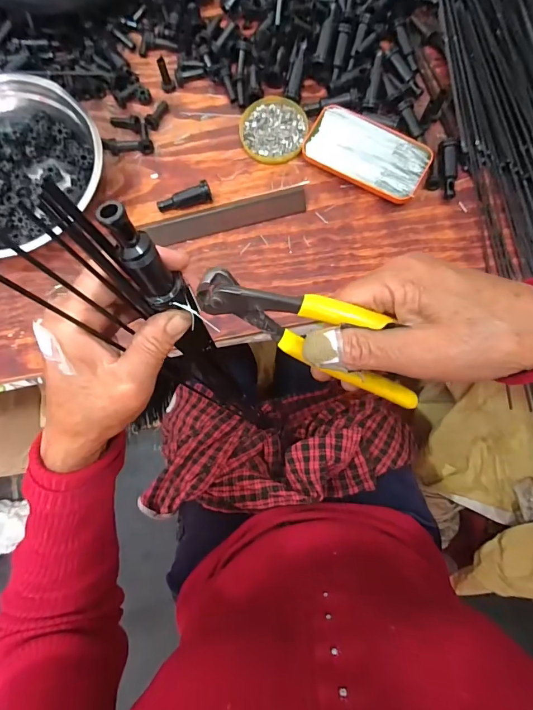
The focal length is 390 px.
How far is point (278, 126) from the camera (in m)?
0.479
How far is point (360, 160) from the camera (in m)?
0.456
